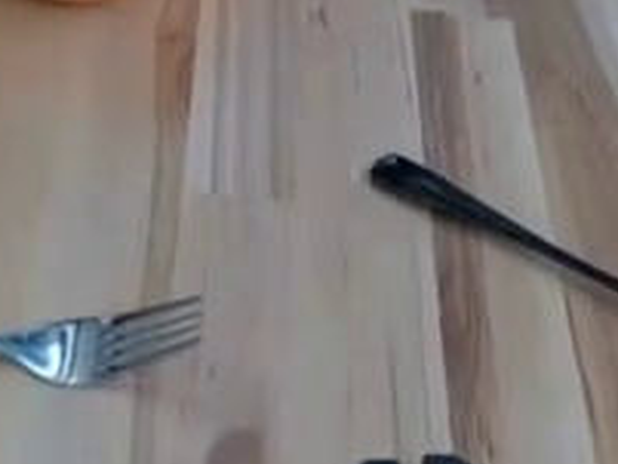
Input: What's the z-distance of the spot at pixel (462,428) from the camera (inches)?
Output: ~11.9 in
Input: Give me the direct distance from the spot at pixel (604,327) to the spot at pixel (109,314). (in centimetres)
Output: ~16.4 cm
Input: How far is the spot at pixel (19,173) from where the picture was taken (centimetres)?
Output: ~35.1 cm
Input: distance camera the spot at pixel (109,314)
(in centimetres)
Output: ~31.5 cm
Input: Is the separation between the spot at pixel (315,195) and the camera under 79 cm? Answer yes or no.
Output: yes
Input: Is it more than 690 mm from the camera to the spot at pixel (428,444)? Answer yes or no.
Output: no
